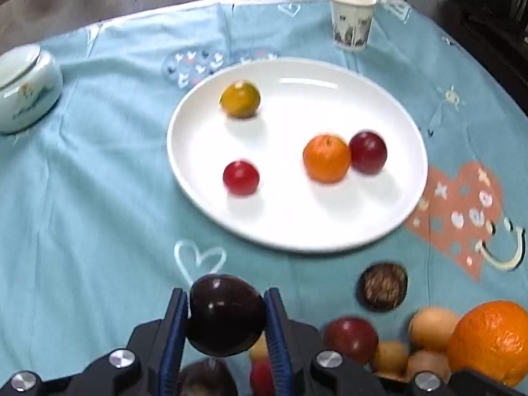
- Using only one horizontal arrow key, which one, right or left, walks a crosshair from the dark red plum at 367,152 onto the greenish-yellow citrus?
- left
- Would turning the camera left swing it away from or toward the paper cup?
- away from
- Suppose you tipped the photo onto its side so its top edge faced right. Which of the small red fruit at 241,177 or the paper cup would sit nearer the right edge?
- the paper cup
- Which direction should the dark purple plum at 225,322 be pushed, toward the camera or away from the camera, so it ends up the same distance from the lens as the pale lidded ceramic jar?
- away from the camera
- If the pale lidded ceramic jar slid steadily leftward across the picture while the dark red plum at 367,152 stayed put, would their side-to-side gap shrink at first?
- no
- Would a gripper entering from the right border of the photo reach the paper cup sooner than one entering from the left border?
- yes
